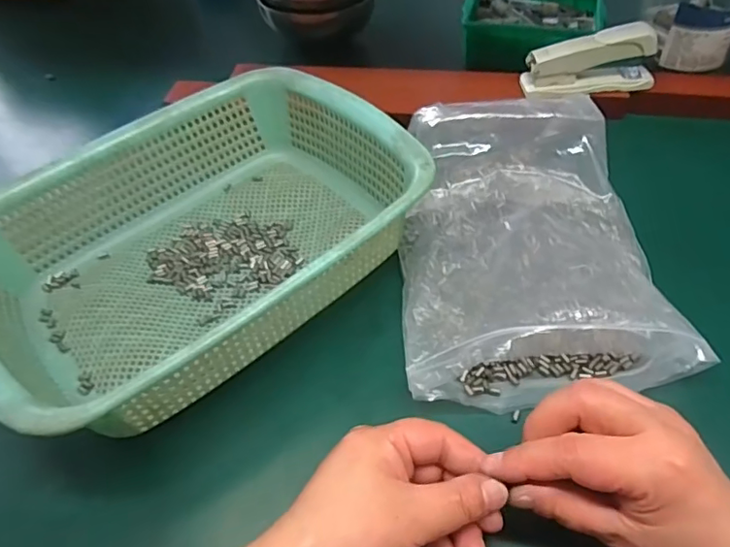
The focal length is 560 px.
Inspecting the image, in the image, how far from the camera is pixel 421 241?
42.9 cm

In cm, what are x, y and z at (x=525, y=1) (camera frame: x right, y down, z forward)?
(17.9, -30.3, 60.9)

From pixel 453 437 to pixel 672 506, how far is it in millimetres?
102

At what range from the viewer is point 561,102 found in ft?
1.471

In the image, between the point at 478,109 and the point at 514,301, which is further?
the point at 478,109

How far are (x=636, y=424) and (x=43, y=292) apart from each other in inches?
16.32

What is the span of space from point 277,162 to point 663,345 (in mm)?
349

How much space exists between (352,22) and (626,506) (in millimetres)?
590

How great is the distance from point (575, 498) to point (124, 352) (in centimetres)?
29.9

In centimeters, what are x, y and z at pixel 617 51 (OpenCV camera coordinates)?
(23.6, -20.7, 50.5)

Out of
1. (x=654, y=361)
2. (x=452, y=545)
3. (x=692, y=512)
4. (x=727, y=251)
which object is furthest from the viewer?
(x=727, y=251)

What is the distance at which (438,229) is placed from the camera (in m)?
0.431

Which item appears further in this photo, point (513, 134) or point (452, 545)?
point (513, 134)

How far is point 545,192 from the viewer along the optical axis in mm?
444

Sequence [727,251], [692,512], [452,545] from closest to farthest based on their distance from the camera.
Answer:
[692,512]
[452,545]
[727,251]

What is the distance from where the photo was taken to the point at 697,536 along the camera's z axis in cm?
23.1

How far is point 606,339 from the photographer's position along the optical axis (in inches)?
14.29

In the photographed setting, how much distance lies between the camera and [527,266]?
41.1 centimetres

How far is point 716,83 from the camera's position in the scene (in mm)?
553

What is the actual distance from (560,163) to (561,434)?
0.271 m

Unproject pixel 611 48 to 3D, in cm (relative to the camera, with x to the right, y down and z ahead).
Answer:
(22.9, -21.0, 50.4)

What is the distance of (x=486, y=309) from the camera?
0.390m

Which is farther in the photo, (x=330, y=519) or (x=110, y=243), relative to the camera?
(x=110, y=243)
